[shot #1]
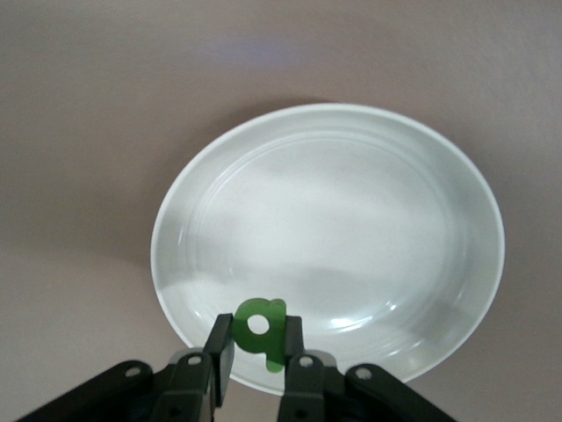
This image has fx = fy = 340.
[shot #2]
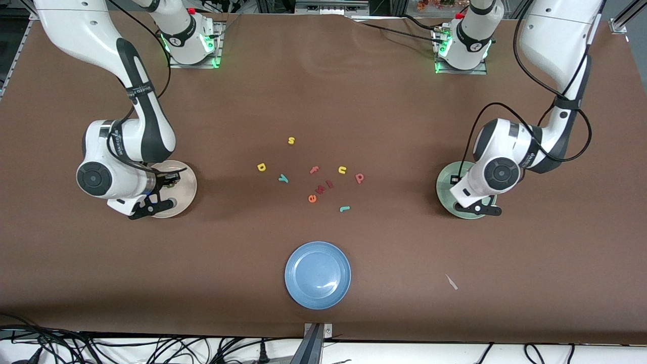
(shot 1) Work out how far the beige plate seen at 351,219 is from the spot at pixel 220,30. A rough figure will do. Roughly 123 mm
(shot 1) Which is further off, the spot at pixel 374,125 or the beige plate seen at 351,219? The beige plate seen at 351,219
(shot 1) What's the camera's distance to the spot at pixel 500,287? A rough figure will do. Roughly 223 mm
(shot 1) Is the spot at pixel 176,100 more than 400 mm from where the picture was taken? No
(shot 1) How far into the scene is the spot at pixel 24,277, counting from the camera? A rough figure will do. Roughly 233 mm
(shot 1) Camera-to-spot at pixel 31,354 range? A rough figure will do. Roughly 263 mm
